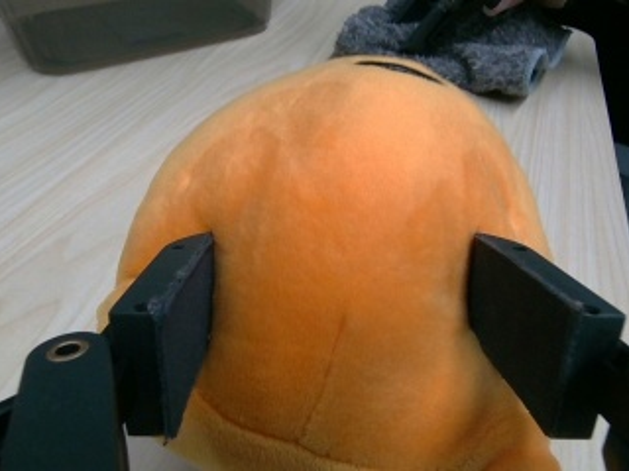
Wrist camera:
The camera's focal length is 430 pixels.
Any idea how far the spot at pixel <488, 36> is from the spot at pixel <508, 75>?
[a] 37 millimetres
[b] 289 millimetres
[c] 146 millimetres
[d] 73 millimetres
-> [a] 37 millimetres
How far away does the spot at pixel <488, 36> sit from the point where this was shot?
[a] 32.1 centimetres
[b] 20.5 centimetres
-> [a] 32.1 centimetres
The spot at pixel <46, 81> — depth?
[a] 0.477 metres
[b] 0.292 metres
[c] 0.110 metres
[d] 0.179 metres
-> [b] 0.292 metres
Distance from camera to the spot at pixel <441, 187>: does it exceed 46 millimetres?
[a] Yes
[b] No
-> [a] Yes
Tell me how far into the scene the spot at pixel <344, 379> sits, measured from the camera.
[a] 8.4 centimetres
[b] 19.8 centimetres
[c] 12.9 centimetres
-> [a] 8.4 centimetres
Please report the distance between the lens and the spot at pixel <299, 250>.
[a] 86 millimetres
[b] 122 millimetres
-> [a] 86 millimetres
